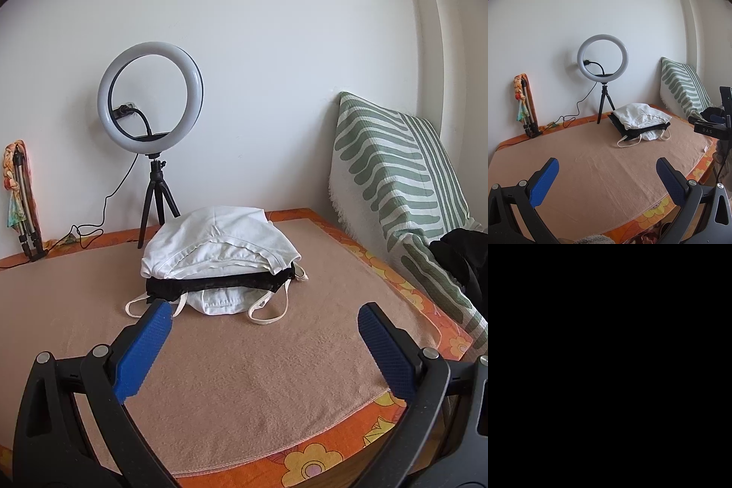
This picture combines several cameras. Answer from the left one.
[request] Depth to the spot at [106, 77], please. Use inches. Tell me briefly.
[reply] Estimated at 12.7 in.
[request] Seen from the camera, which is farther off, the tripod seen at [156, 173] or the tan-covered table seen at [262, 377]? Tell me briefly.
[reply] the tripod
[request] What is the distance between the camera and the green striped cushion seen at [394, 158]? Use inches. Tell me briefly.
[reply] 21.5 in.
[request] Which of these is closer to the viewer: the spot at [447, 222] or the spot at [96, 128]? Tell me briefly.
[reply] The spot at [96, 128], by the look of it.
